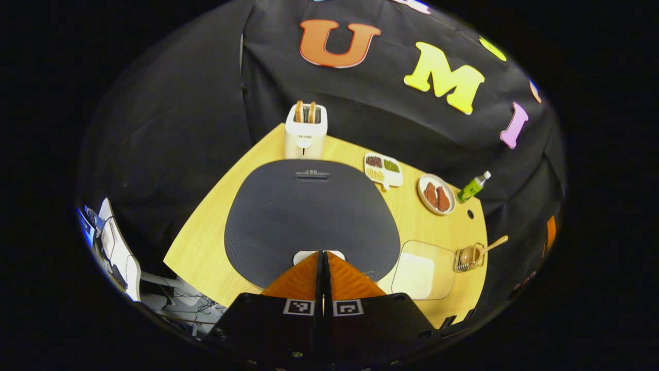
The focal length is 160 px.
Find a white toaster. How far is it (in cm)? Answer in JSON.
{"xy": [305, 132], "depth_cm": 38.8}
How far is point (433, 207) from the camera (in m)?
0.464
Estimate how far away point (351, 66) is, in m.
0.451
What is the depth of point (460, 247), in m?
0.394
